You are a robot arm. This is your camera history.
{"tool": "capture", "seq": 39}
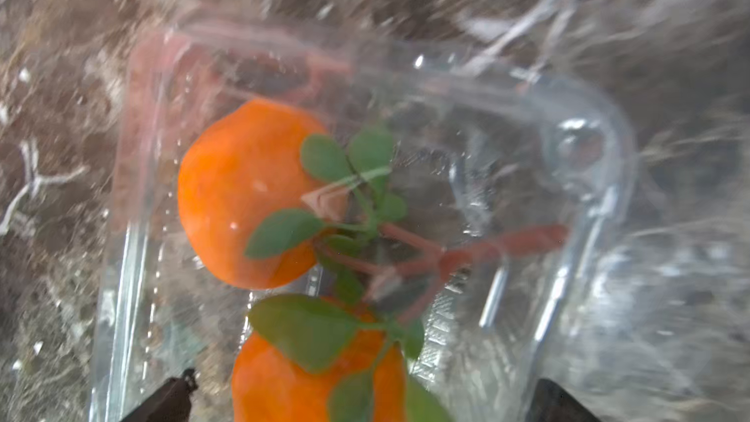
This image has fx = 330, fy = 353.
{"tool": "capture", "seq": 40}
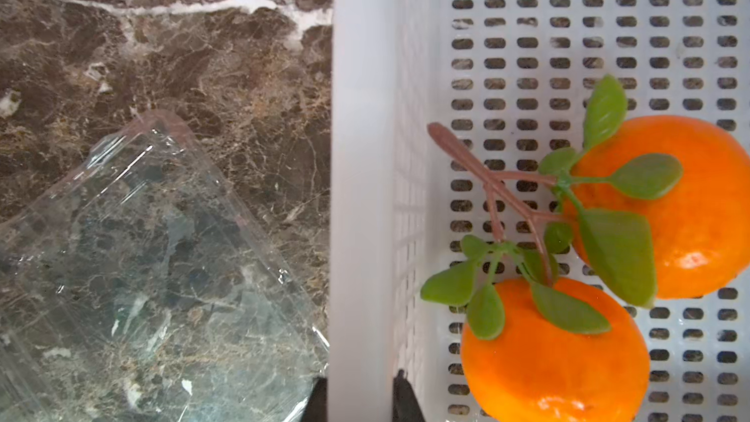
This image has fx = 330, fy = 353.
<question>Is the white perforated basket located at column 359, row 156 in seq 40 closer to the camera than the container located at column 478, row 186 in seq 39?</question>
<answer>Yes.</answer>
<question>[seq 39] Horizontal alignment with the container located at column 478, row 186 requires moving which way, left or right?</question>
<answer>Right.</answer>
